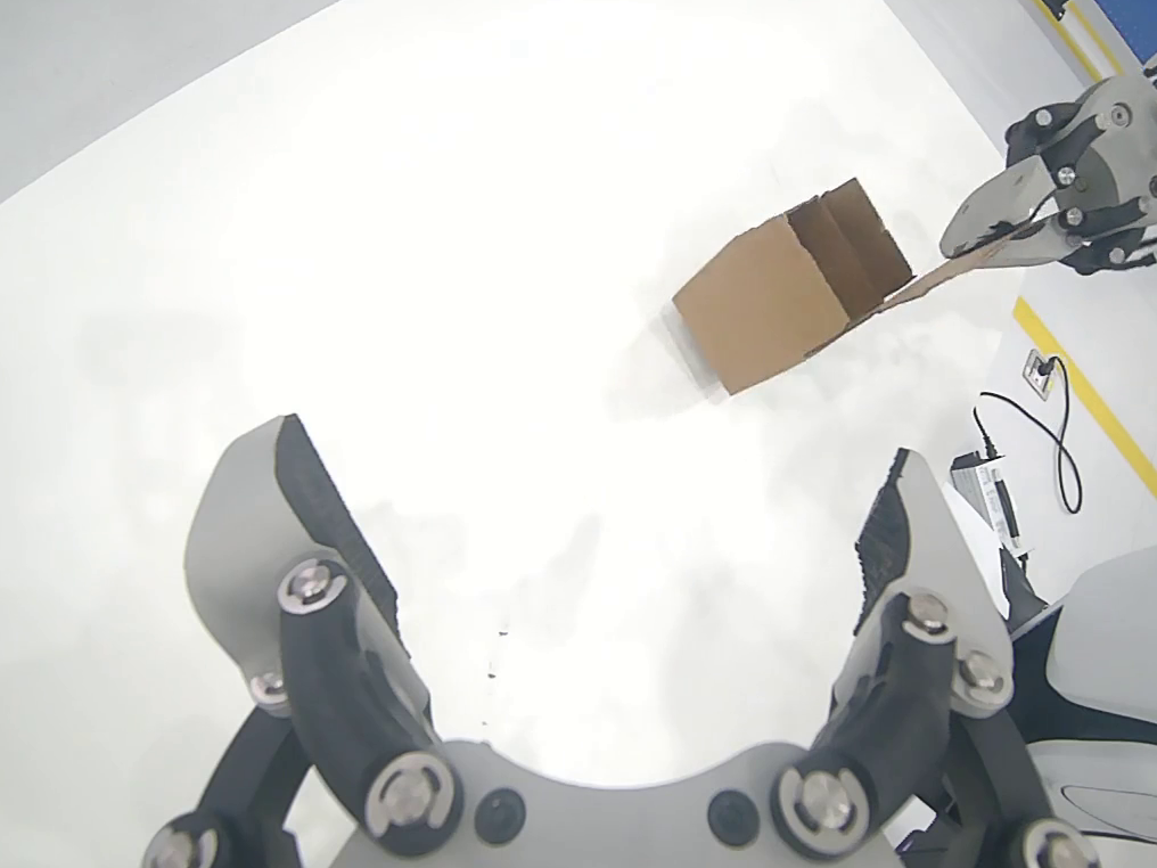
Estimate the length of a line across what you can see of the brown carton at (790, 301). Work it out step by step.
Physical size ≈ 8.4 cm
Endpoints: (749, 229), (819, 351)
Size in the image = √((819 − 749)² + (351 − 229)²) = 141 px
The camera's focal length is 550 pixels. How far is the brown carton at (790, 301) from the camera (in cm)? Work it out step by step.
Depth = focal length × physical size ÷ size in the image = 550 × 8.4 ÷ 141 = 32.8 cm
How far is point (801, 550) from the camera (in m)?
0.410
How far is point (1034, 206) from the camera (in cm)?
24.1
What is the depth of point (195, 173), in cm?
28.1
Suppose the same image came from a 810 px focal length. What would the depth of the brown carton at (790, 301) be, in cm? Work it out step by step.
Depth = focal length × physical size ÷ size in the image = 810 × 8.4 ÷ 141 = 48.3 cm
